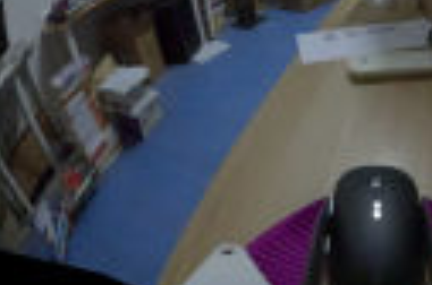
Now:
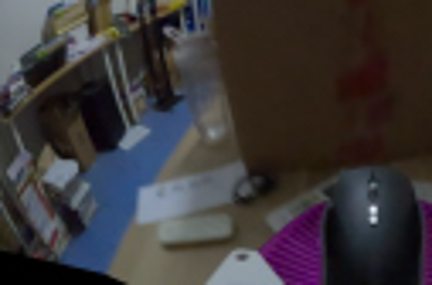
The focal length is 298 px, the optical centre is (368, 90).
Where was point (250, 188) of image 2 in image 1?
out of view
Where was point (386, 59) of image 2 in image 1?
out of view
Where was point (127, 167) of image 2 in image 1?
[202, 79]
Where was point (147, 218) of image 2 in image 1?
[318, 58]
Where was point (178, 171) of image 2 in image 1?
[345, 22]
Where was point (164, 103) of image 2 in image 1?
[246, 22]
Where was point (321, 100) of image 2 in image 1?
out of view
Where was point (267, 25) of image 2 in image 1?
out of view
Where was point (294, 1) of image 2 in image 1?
out of view
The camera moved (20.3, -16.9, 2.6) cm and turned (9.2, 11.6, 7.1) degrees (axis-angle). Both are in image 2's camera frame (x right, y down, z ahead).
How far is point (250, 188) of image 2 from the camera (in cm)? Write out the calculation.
Match in image 1: out of view, so can't triangulate
Depth by eye ≈ 42.0 cm
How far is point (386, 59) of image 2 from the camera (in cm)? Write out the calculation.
Match in image 1: out of view, so can't triangulate
Depth by eye ≈ 40.8 cm
